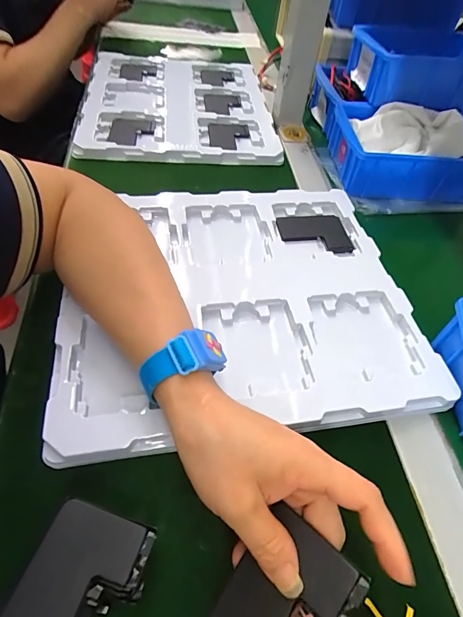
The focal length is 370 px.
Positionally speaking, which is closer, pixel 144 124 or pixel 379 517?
pixel 379 517

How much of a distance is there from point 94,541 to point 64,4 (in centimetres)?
85.3

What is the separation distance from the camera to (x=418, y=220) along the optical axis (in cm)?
48.6

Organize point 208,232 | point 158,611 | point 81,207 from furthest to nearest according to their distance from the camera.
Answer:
1. point 208,232
2. point 81,207
3. point 158,611

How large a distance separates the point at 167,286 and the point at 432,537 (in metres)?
0.256

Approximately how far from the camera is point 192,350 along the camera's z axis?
0.230 metres

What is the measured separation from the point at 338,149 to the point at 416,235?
0.539 ft

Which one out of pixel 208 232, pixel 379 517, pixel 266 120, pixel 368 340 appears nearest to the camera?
pixel 379 517

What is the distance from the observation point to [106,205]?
11.74 inches

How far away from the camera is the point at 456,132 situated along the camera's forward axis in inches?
17.72

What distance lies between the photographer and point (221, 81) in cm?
65.4

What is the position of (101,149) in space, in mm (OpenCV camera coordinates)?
(-165, -202, 468)

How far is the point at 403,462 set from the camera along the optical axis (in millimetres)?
282

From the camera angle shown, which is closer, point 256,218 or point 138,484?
point 138,484

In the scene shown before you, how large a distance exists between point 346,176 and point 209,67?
0.394 meters

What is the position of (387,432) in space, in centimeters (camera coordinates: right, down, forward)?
(12.6, 10.0, 29.7)

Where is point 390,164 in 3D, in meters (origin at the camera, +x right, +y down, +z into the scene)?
(0.195, -0.177, 0.450)

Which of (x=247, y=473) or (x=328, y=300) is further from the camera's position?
(x=328, y=300)

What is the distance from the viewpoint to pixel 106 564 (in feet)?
0.684

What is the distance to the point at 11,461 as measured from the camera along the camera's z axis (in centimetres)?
25.0

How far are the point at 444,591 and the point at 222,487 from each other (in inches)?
6.72

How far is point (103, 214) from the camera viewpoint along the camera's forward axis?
11.39 inches

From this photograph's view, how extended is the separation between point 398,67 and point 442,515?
0.524 m
